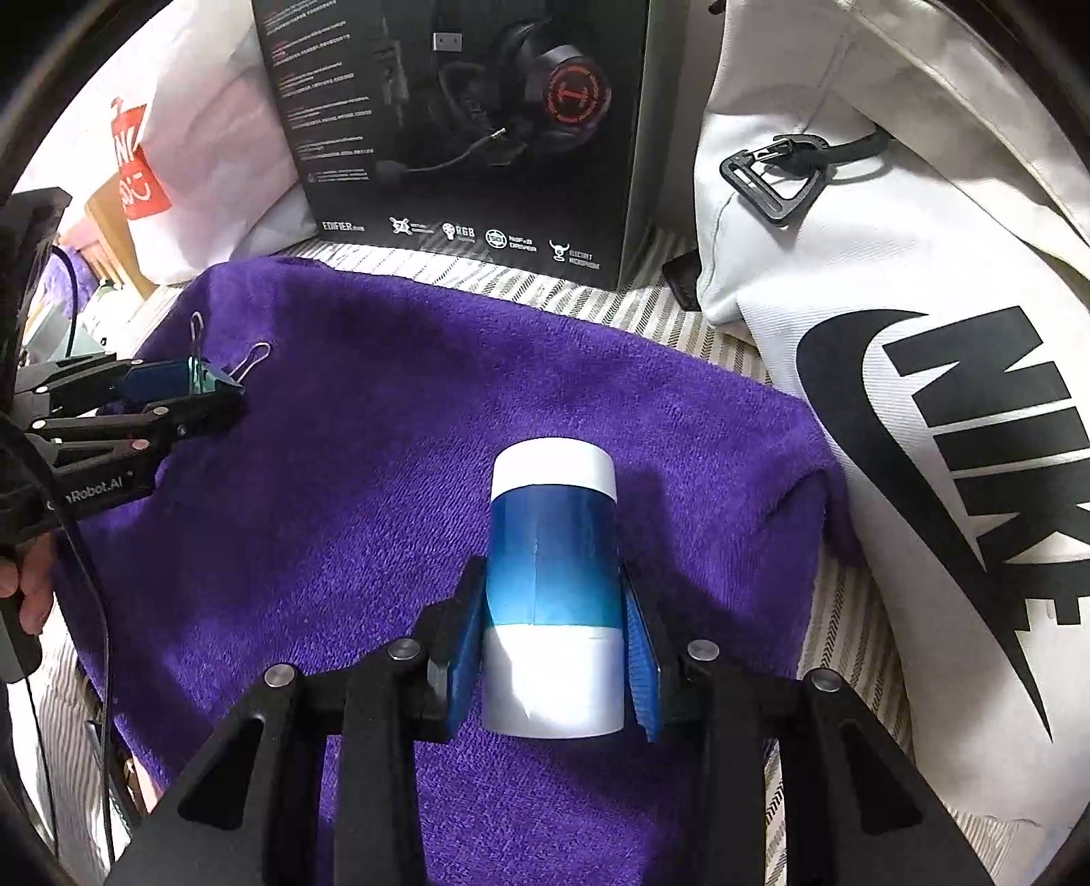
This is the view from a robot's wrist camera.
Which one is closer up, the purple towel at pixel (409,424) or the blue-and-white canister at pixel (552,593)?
It's the blue-and-white canister.

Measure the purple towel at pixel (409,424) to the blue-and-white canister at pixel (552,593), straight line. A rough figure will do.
Approximately 9 centimetres.

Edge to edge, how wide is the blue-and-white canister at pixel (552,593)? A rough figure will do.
I'd put it at 3 centimetres.

